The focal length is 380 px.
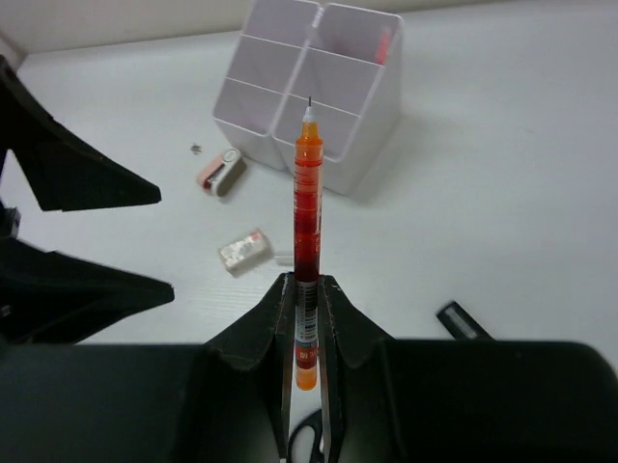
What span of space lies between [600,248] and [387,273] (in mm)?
200

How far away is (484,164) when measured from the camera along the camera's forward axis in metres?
0.427

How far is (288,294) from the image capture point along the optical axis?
12.2 centimetres

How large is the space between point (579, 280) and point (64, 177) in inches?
16.91

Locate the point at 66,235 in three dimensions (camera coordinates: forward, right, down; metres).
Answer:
(0.532, -0.338, 0.009)

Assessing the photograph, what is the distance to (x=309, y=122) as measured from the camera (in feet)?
0.402

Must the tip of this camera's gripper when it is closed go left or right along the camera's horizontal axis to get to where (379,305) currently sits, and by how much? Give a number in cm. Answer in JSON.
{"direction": "right", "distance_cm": 7.4}

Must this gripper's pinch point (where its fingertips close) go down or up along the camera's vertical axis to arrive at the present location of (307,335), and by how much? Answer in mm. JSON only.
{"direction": "down", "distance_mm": 21}

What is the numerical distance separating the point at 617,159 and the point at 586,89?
103mm

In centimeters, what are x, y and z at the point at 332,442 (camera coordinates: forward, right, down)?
(7.2, 0.5, 4.1)

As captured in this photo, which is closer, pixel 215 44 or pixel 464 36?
pixel 464 36

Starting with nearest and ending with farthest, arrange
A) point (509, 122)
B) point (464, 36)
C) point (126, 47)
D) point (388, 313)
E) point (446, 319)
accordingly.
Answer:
point (446, 319)
point (388, 313)
point (509, 122)
point (464, 36)
point (126, 47)

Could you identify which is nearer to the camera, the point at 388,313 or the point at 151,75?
the point at 388,313

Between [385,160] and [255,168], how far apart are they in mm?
169

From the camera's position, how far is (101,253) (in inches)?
19.70

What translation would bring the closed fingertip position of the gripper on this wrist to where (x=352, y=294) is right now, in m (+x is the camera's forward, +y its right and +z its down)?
(0.246, 0.049, 0.047)

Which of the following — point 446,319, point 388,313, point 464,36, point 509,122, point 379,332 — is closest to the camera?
point 379,332

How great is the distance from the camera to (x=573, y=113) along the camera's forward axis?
0.429 m

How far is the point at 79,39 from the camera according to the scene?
2.414ft

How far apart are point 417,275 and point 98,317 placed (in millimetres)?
292

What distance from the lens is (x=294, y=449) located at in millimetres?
340

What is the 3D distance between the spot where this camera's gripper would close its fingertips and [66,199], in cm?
19.5

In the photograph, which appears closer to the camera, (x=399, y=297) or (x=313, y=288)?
(x=313, y=288)

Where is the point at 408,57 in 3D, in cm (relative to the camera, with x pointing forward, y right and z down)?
(53.1, 14.5, -24.2)

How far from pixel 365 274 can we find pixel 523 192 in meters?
0.189

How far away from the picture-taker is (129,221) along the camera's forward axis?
51.5cm

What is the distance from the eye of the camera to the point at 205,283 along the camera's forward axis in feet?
1.450
